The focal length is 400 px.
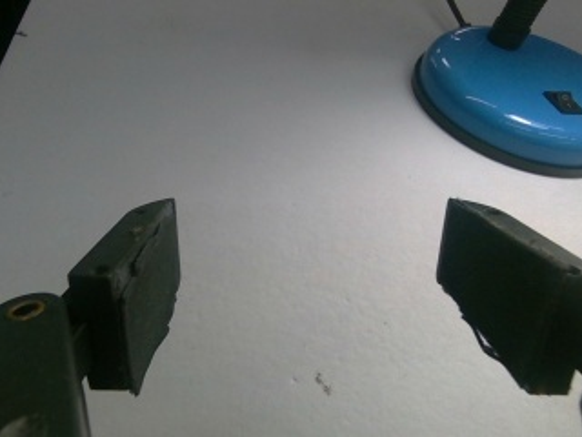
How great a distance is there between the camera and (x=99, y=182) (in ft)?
0.611

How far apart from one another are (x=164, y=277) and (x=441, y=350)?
12.3 centimetres

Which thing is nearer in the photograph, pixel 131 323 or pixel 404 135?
pixel 131 323

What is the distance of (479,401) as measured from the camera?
0.496ft

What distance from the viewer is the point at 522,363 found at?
0.248 ft

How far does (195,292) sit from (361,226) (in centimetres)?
8.6

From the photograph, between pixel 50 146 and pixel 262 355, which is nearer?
pixel 262 355

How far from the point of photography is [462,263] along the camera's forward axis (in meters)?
0.093

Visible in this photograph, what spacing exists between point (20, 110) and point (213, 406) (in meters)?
0.191

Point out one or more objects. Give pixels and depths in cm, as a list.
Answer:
- lamp [526, 99]: 25.0 cm

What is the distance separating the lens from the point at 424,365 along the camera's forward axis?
0.156m

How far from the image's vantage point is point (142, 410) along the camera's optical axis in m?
0.129

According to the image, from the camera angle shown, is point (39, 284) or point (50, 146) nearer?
point (39, 284)

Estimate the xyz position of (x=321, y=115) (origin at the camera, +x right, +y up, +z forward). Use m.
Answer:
(0.018, 0.064, 0.248)

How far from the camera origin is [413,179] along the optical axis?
224mm

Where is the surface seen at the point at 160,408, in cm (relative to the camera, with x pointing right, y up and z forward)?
(-4.4, -6.4, 13.0)

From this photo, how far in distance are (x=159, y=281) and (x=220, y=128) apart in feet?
0.521

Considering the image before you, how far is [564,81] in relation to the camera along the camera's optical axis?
26.9 cm
